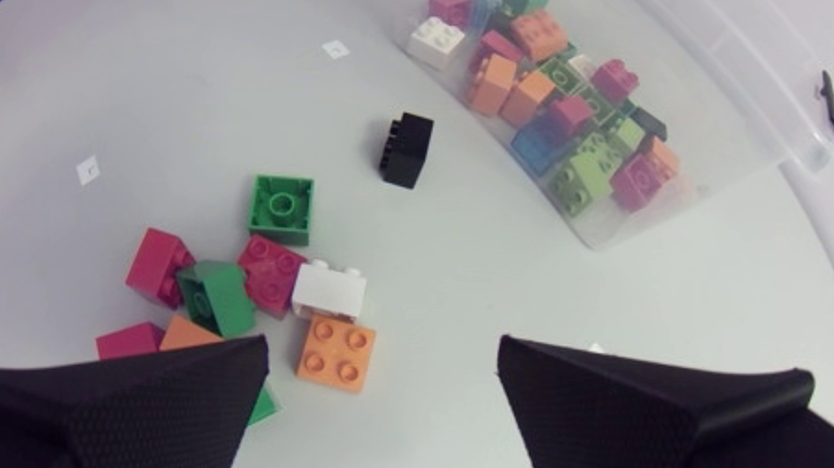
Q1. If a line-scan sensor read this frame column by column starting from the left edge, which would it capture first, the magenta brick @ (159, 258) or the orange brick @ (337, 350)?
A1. The magenta brick

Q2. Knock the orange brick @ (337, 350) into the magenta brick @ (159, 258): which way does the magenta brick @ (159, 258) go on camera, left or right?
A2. Left

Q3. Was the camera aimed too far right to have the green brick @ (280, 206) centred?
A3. Yes

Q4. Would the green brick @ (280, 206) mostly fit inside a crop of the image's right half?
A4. No

